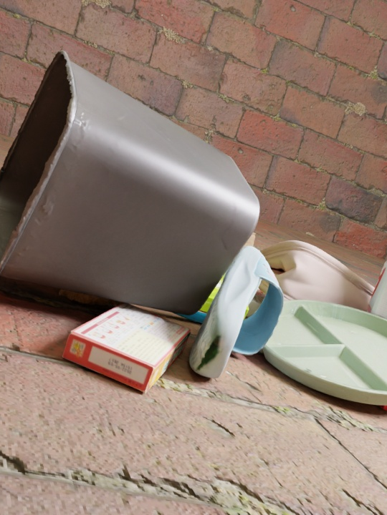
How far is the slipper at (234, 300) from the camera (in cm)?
69.7
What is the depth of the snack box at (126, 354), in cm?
60.5
